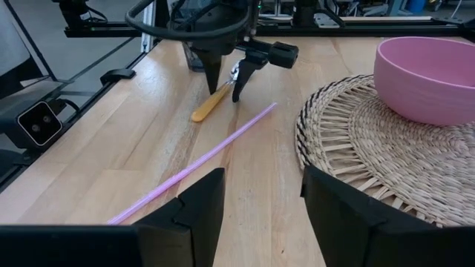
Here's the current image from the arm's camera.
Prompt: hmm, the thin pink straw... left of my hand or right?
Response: Left.

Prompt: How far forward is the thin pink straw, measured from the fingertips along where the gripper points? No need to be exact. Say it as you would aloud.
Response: Thirteen centimetres.

